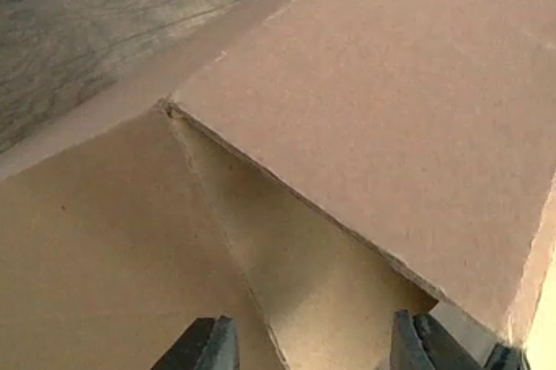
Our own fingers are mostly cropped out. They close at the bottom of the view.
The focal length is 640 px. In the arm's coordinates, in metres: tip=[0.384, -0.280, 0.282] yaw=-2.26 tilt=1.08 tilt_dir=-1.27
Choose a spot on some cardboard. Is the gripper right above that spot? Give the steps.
Cardboard: pixel (382, 139)
Where the gripper would land: (249, 355)
Gap right in the image ~ 0.009 m
Gap up in the image ~ 0.035 m
Image right, in the arm's axes = (cos(yaw), sin(yaw)) = (cos(-2.26), sin(-2.26)) = (-0.636, -0.772)
Image up, in the arm's axes = (-sin(yaw), cos(yaw)) = (0.772, -0.636)
Move = gap right * image right + gap up * image up = 0.009 * (-0.636, -0.772) + 0.035 * (0.772, -0.636) = (0.021, -0.029) m
Goal = tip + move = (0.384, -0.280) + (0.021, -0.029) = (0.405, -0.309) m
Distance to move = sqrt(0.021**2 + (-0.029)**2) = 0.036 m
Lined up (within 0.02 m)? 0.036 >= 0.02, so no
